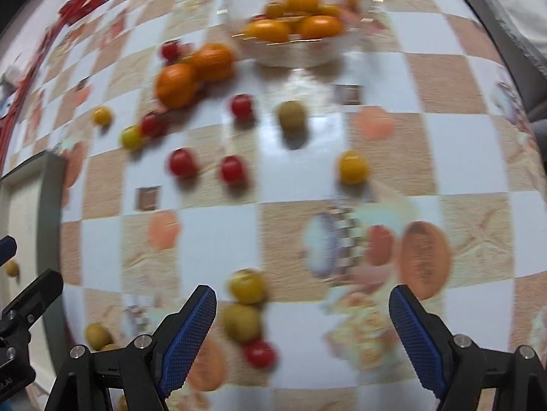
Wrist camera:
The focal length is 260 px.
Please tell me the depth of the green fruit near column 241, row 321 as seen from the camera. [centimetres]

Approx. 14.1 cm

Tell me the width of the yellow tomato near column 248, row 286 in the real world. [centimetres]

Approx. 2.4 cm

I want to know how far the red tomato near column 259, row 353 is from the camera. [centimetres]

Approx. 14.3 cm

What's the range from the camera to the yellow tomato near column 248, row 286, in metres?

Approx. 0.147 m

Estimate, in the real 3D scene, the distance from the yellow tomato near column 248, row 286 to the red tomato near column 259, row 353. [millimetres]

Approx. 44 mm

